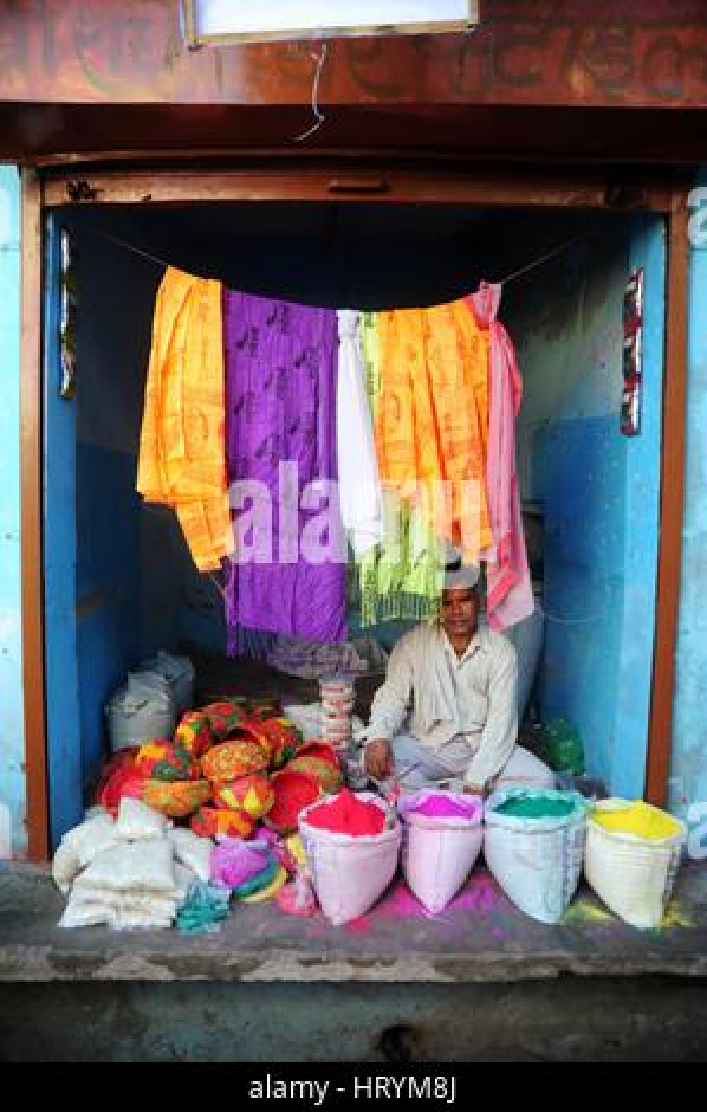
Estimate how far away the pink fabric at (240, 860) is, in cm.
343.4
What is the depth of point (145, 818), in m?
3.567
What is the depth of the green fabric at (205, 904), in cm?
322.7
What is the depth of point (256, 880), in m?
3.435
